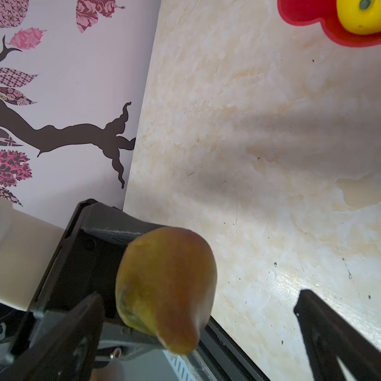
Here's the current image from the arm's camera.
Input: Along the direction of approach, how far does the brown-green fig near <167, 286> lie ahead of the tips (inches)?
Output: Looks like 0.3 inches.
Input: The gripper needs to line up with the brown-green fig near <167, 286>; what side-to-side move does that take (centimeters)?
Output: Approximately 1.6 centimeters to the left.
